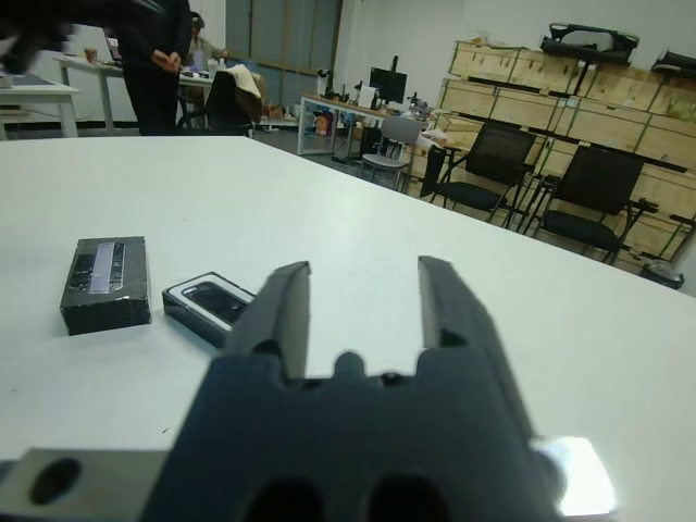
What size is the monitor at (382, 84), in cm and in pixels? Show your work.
Physical size ≈ 44.7 cm
Endpoints: (370, 82), (405, 89)
Size in the image = √((405 − 370)² + (89 − 82)²) = 36 px
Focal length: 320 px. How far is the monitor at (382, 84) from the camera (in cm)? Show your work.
Distance from the camera = focal length × physical size ÷ size in the image = 320 × 44.7 ÷ 36 = 397.3 cm
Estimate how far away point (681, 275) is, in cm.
206.6
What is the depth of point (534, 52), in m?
2.445
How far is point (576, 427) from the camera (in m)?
0.250
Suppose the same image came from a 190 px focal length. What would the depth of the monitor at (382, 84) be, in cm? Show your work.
Distance from the camera = focal length × physical size ÷ size in the image = 190 × 44.7 ÷ 36 = 235.9 cm
